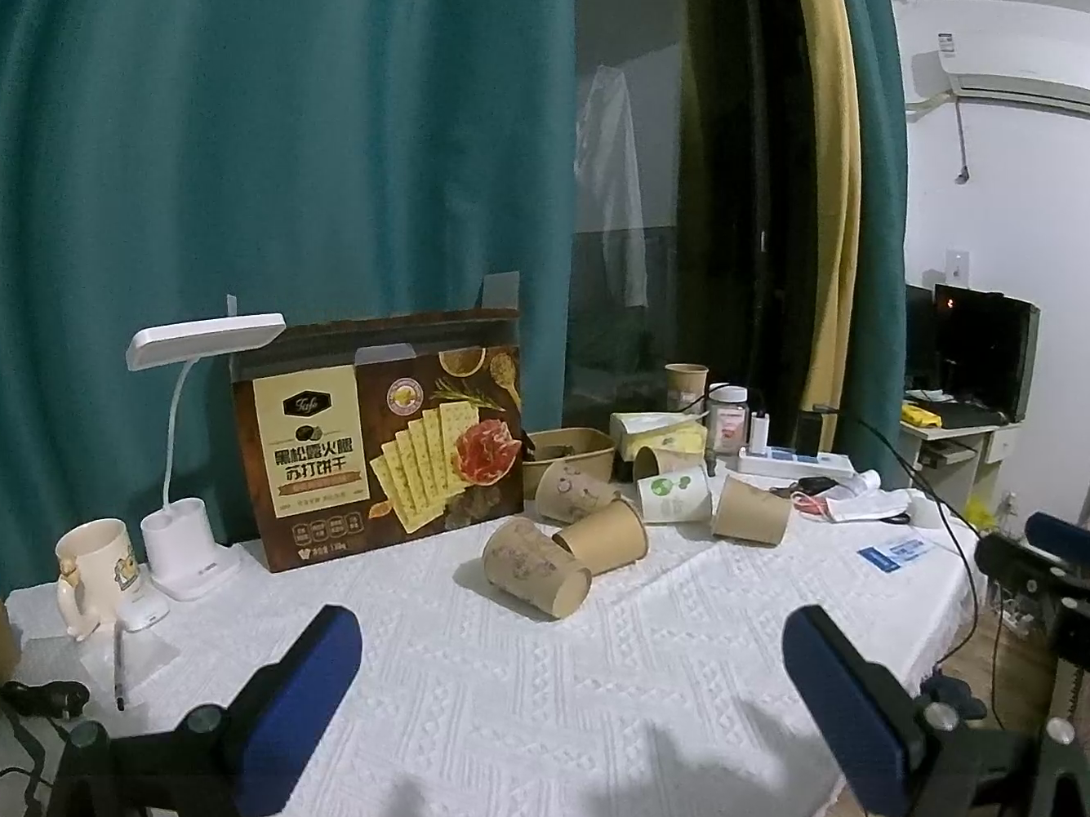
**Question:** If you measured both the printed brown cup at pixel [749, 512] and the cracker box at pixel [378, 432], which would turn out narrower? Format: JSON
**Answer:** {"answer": "printed brown cup"}

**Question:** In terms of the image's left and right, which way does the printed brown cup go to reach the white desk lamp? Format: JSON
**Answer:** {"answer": "left"}

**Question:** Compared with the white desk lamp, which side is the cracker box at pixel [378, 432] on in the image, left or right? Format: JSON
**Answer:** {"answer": "right"}

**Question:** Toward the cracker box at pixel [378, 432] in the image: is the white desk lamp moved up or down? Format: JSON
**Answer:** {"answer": "up"}

